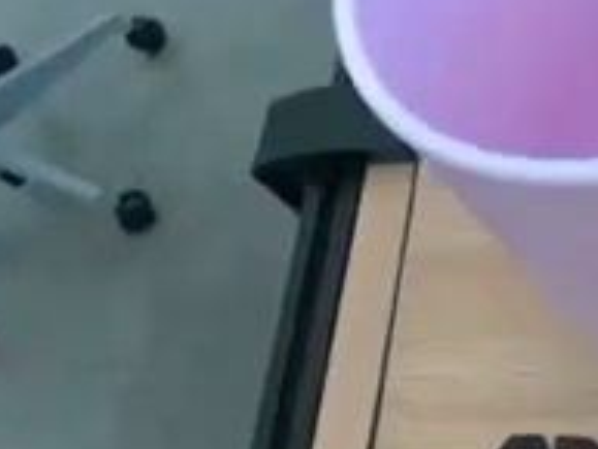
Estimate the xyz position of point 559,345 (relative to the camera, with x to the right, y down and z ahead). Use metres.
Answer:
(0.052, 0.024, 0.195)

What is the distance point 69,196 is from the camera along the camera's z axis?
1829 millimetres

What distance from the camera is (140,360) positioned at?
5.054ft

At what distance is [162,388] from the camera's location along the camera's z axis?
58.60 inches

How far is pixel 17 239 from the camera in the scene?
1853mm

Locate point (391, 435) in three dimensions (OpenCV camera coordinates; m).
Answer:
(0.020, 0.044, 0.206)

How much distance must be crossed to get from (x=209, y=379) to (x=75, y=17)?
0.946 metres

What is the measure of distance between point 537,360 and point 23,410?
5.042 ft

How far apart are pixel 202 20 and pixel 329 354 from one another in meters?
1.645

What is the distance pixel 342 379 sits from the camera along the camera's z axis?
0.869ft

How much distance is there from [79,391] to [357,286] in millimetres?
1376

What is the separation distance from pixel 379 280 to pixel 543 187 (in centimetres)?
17.5

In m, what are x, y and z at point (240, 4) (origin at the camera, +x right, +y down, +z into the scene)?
(-0.094, -0.381, 1.830)

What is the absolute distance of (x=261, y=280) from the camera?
1.480 m

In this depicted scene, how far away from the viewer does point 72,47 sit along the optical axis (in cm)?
194.3

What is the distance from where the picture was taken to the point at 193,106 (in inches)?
69.49

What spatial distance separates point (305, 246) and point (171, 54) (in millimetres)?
1603

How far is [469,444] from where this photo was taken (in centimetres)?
19.6
